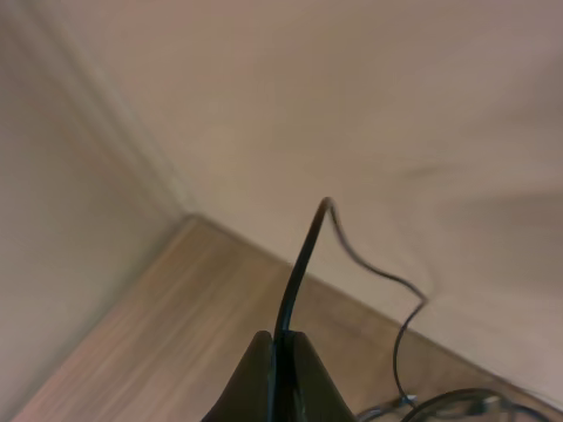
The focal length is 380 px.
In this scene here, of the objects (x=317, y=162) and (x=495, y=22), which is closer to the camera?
(x=495, y=22)

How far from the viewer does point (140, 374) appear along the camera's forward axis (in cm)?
51.9

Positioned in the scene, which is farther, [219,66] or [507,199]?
[219,66]

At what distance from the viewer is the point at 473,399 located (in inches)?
16.34

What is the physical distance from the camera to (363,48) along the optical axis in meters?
0.196

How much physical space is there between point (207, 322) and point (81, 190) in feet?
0.809

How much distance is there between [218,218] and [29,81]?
0.307 m

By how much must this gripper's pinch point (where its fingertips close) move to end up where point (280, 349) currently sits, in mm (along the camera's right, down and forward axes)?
(0, -3, -8)

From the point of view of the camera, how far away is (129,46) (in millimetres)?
348

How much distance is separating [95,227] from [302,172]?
1.161 ft

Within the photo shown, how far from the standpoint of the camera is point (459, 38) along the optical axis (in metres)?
0.160

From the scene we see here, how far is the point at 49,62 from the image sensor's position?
1.339 ft

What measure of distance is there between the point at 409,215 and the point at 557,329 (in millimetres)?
137

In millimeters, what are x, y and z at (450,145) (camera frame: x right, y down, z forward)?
(91, -35, 203)

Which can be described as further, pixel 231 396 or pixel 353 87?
pixel 353 87

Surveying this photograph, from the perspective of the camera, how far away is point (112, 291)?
0.599 m

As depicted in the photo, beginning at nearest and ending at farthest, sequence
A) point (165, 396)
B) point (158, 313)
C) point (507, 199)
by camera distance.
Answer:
point (507, 199)
point (165, 396)
point (158, 313)

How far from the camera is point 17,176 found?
426mm

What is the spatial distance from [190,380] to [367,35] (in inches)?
18.44

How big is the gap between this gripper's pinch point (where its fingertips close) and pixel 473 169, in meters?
0.164

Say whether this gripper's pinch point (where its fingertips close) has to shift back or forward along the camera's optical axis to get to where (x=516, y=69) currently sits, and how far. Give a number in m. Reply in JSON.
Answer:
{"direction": "forward", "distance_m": 0.059}

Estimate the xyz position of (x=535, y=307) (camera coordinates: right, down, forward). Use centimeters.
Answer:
(18.1, 6.9, 26.9)

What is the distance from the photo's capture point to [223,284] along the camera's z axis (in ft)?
1.869

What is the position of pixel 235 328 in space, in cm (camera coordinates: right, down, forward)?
(-6.4, 16.3, 52.5)

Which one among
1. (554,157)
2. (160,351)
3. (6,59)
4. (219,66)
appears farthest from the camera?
(160,351)

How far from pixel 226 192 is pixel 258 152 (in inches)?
6.08

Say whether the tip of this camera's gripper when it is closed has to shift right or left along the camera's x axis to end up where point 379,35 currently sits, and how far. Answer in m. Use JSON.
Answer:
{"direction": "right", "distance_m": 0.048}
